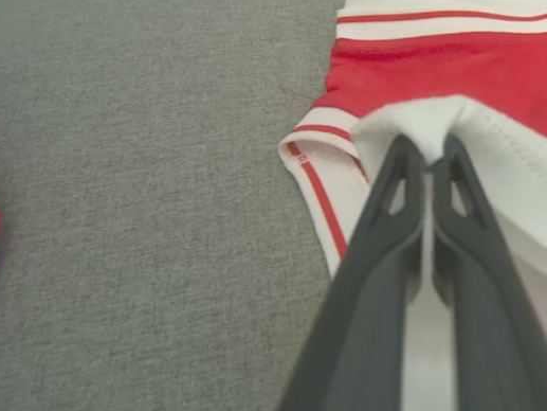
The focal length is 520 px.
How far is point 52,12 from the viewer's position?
308mm

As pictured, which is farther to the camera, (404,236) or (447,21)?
(447,21)

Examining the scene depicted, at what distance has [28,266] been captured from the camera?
20.3 cm

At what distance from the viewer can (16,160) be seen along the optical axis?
234mm

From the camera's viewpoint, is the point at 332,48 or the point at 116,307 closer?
the point at 116,307

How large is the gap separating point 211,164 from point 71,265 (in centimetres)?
5.7

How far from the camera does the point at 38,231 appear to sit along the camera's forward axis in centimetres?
21.0

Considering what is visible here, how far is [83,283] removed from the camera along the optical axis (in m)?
0.194

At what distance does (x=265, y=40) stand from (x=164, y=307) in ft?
0.453

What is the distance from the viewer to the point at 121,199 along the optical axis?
21.2cm

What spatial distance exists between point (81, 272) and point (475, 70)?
0.169 metres

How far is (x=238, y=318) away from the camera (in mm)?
177

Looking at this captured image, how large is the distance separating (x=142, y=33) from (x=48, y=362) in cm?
16.5

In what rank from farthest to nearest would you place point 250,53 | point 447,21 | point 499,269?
point 250,53
point 447,21
point 499,269

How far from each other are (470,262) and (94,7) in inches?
11.40

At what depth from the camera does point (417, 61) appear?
0.729 feet

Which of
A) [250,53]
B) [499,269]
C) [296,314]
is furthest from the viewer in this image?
[250,53]

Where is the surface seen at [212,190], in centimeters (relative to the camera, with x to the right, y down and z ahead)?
(-2.2, -0.6, 20.7)

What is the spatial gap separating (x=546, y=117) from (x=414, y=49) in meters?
0.067

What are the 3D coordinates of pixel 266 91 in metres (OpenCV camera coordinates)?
(-0.004, -0.050, 0.234)

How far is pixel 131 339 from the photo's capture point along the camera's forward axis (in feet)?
0.590

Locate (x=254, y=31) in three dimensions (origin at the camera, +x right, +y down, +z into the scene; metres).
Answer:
(-0.011, -0.089, 0.266)

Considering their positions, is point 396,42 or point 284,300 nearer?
point 284,300
